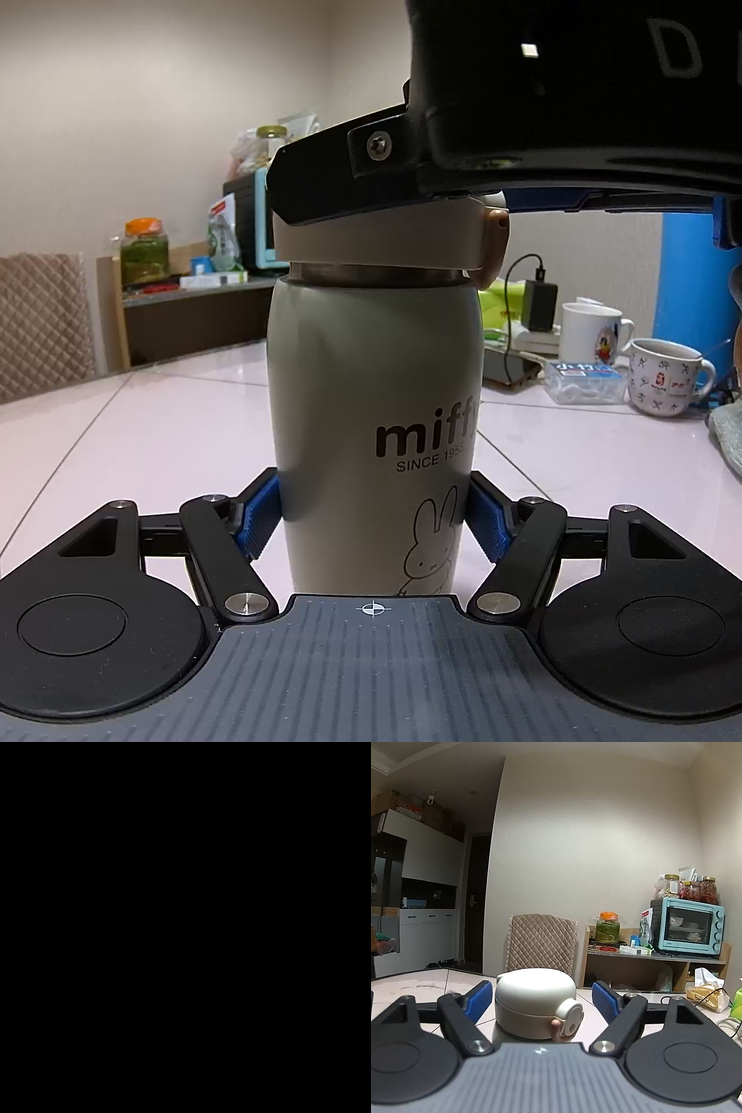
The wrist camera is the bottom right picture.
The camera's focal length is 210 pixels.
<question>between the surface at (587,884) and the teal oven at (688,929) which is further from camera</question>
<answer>the surface at (587,884)</answer>
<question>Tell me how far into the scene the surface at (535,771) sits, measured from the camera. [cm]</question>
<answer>~139.2 centimeters</answer>
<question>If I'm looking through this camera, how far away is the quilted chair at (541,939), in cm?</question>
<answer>~131.3 centimeters</answer>
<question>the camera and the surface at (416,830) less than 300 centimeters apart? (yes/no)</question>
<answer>yes</answer>
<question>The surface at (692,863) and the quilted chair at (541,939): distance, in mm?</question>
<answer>~1226 millimeters</answer>
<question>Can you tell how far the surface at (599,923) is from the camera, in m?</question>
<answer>~1.281 meters</answer>
